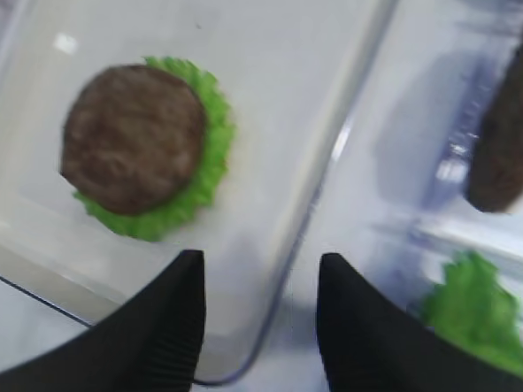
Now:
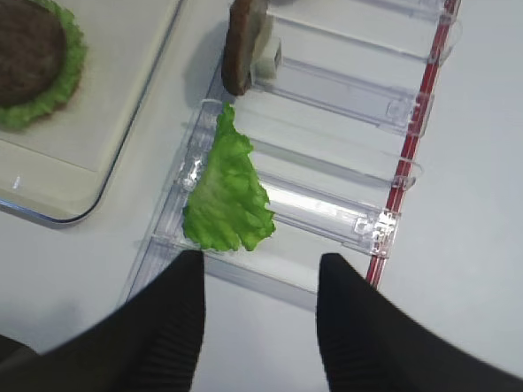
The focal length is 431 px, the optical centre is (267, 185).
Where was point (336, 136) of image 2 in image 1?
out of view
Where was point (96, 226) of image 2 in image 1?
[260, 379]
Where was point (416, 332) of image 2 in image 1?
on the gripper
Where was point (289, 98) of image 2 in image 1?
out of view
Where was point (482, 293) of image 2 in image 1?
out of view
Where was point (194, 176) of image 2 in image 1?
hidden
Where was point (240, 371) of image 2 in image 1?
out of view
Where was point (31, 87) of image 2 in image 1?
[163, 193]
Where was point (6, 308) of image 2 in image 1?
out of view
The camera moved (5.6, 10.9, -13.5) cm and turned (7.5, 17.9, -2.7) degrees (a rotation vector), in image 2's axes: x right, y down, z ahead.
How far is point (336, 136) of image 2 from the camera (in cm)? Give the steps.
In image 1: out of view, so can't triangulate
Depth by eye ~ 37.3 cm
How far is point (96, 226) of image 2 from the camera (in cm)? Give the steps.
In image 1: (260, 379)
Lens distortion: small
Corrected for the turn = (260, 379) rotated by (-7.5, -17.9, 2.7) degrees = (102, 463)
Parallax in y = 463 - 226 = 237 px
Pixels from centre = 463 - 185 = 278 px
Depth = (focal length * move down - pixels from centre * move ahead) / parallax = (431 * 10.9 - 278 * (-13.5)) / 237 = (4697.9 - (-3753)) / 237 = 8450.9 / 237 = 35.7 cm
